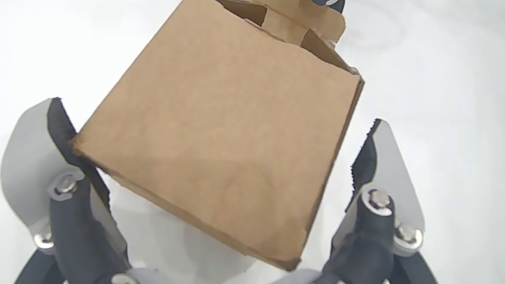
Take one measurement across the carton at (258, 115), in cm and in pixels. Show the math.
Actual size: about 8.0 cm
Edge pixels: (142, 50), (335, 158)
Size in the image = sqrt((335 - 142)^2 + (158 - 50)^2) = 221 px
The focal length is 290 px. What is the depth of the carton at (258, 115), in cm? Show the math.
Depth = focal length * actual size / size in the image = 290 * 8.0 / 221 = 10.5 cm
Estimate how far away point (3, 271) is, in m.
0.135
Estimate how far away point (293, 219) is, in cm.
8.9
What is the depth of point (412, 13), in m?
0.253
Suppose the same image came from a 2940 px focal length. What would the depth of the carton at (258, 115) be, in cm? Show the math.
Depth = focal length * actual size / size in the image = 2940 * 8.0 / 221 = 106.4 cm
